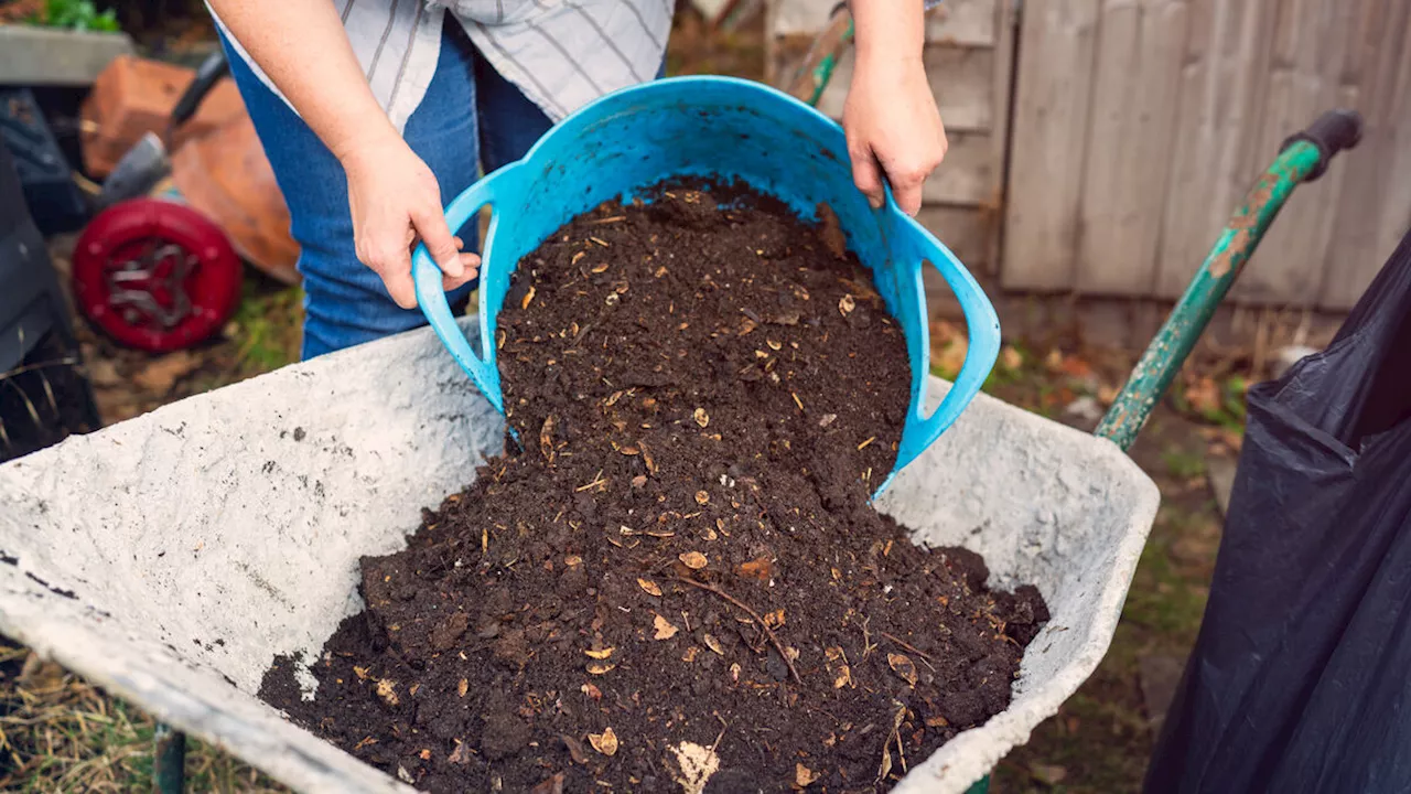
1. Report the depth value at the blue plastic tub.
Approximately 1.44 m.
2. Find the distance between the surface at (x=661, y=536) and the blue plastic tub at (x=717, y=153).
Approximately 0.41 m.
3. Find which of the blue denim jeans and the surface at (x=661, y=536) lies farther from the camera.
Looks like the blue denim jeans.
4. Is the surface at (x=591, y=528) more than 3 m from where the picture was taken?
Nope
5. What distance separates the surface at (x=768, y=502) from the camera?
Somewhere near 1.25 m.
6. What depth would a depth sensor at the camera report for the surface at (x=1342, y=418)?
Its depth is about 1.23 m.
